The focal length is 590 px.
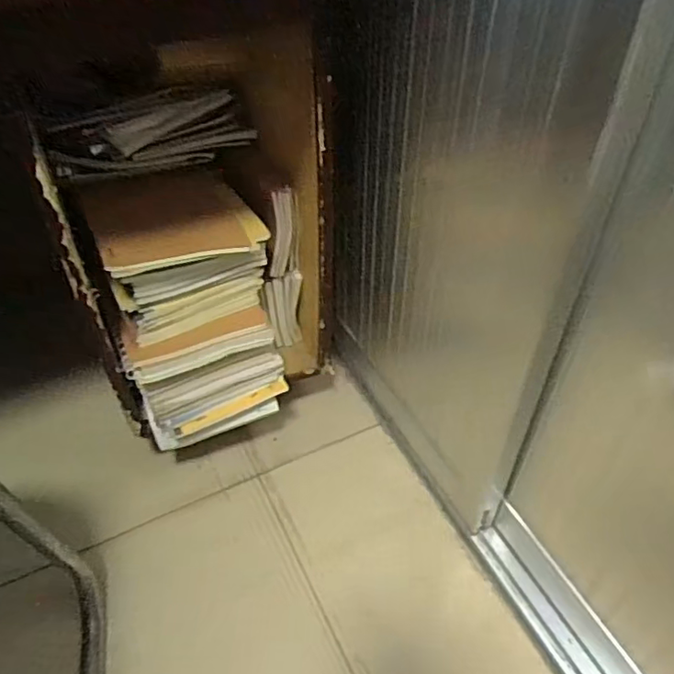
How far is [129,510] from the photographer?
827mm

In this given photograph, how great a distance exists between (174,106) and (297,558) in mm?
638

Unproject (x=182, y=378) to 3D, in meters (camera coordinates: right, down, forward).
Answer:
(-0.208, 0.056, 0.793)

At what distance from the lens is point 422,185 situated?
674mm

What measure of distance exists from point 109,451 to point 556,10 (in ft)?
2.346

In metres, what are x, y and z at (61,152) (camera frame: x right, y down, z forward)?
(-0.343, -0.230, 0.737)

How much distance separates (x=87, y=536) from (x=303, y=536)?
0.291 m

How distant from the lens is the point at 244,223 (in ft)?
2.489

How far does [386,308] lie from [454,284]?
0.573 ft

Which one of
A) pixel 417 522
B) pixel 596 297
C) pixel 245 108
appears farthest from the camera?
pixel 417 522

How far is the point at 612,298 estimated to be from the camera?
505 millimetres

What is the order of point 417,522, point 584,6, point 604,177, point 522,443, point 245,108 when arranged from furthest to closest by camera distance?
point 417,522, point 245,108, point 522,443, point 604,177, point 584,6

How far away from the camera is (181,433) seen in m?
0.817

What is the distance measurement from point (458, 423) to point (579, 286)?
0.316 meters

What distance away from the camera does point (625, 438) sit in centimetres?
56.6

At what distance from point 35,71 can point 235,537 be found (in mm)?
657

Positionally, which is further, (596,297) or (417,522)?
(417,522)

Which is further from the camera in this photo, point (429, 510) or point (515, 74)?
point (429, 510)

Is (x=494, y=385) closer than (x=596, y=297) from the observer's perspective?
No

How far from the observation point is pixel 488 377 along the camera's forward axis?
70.8 centimetres

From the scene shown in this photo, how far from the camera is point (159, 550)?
81.8 centimetres

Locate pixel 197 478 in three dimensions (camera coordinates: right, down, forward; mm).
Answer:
(-212, 216, 901)

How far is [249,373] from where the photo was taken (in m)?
0.841
